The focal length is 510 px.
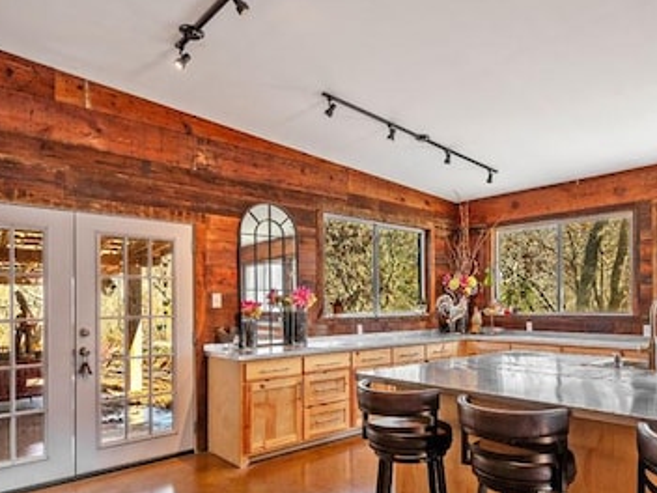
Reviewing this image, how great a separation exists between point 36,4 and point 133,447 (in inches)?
123

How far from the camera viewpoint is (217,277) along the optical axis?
4787 mm

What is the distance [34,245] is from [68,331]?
658 mm

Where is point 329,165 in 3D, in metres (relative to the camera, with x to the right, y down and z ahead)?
(0.05, -0.84, 5.61)

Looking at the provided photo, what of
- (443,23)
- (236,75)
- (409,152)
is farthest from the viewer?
(409,152)

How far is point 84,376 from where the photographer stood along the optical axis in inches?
159

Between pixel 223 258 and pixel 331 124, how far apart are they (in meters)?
1.56

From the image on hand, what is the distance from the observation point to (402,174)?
5.88 meters

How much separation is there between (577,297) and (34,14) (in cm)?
539

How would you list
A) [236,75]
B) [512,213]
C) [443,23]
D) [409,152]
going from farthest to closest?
[512,213]
[409,152]
[236,75]
[443,23]

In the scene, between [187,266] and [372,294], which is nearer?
[187,266]

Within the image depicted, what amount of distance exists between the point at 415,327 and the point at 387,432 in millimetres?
3984

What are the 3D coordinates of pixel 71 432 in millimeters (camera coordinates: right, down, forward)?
(-1884, 1405, 3938)

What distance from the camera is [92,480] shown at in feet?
12.7

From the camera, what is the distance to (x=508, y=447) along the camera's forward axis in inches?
83.0

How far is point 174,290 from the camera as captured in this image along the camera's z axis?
4.54 metres

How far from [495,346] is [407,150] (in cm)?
237

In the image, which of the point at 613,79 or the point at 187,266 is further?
the point at 187,266

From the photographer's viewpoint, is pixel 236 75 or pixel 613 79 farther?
pixel 236 75

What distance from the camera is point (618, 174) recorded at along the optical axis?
17.0 ft

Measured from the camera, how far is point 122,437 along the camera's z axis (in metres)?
4.15

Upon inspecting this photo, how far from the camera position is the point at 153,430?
4.30 meters

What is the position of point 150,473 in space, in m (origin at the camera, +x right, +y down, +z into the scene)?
(-1.36, 1.77, 3.99)
